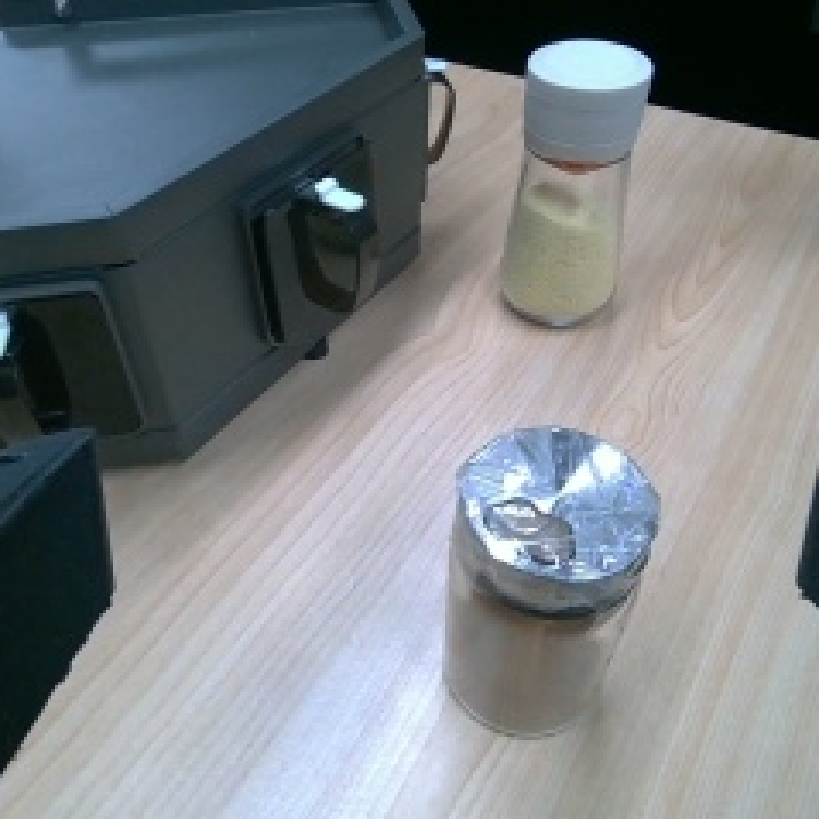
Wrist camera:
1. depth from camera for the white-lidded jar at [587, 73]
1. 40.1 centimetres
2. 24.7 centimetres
1.
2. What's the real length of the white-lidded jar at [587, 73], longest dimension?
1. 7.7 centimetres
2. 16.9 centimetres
2.
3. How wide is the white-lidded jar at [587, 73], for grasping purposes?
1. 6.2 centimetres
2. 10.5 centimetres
1.
